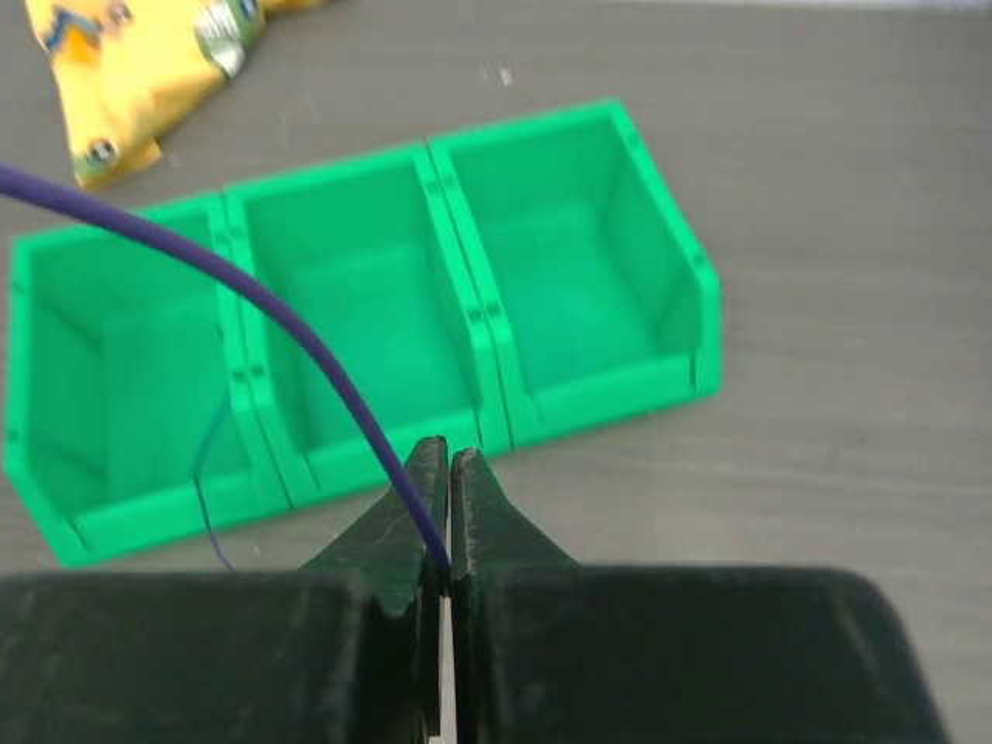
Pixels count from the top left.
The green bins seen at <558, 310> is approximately 11.9 centimeters in width.
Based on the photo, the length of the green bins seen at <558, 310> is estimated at 18.4 centimeters.
